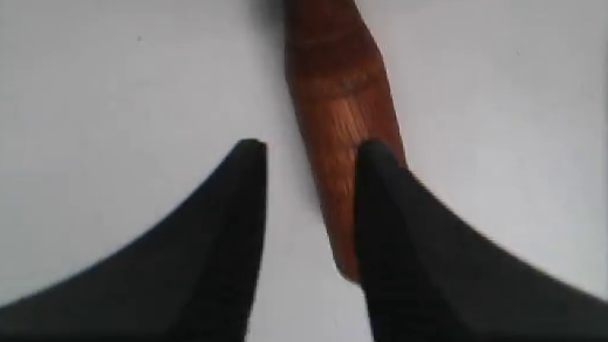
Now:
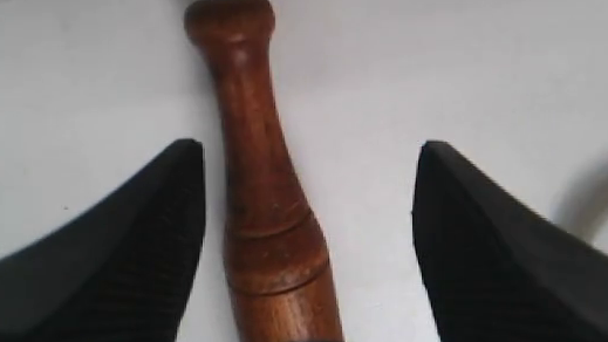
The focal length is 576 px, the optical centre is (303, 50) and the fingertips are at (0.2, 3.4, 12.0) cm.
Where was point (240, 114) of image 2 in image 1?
out of view
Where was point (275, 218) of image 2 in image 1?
[330, 25]
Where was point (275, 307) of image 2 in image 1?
[336, 110]
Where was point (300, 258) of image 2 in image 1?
[357, 63]
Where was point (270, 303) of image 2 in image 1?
[331, 107]
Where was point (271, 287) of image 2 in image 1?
[331, 91]
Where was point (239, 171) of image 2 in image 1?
out of view
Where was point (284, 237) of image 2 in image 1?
[340, 44]
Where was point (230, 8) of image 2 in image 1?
out of view
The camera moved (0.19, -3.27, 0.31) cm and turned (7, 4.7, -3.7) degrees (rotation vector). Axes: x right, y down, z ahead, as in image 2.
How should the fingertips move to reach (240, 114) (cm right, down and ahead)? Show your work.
In image 1: out of view, so can't triangulate
Estimated depth ~ 15.6 cm
Right of the camera = (x - centre x) * depth / focal length = (240 - 303) * 15.6 / 576 = -1.7 cm
Down from the camera = (y - centre y) * depth / focal length = (114 - 50) * 15.6 / 576 = 1.7 cm
Offset = (right, down, depth) - fingertips = (-1.7, 1.7, 15.6) - (0.2, 3.4, 12.0) = (-1.9, -1.7, 3.6) cm
Between the fingers? no
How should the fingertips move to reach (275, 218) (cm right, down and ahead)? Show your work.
In image 1: (330, 25)
Lens distortion: small
With the camera's turn undone = (330, 25) rotated by (-7, -4.7, 3.7) degrees = (282, 96)
Disparity in y = 96 - 218 = -122 px
Pixels from centre = 96 - 50 = 46 px
Depth = (focal length * move down - pixels from centre * move ahead) / disparity = (576 * (-3.27) - 46 * 0.31) / (-122) = (-1883.52 - 14.26) / (-122) = -1897.78 / (-122) = 15.6 cm
Right of the camera = (x - centre x) * depth / focal length = (275 - 303) * 15.6 / 576 = -0.8 cm
Down from the camera = (y - centre y) * depth / focal length = (218 - 50) * 15.6 / 576 = 4.5 cm
Offset = (right, down, depth) - fingertips = (-0.8, 4.5, 15.6) - (0.2, 3.4, 12.0) = (-1.0, 1.1, 3.6) cm
Between the fingers? no
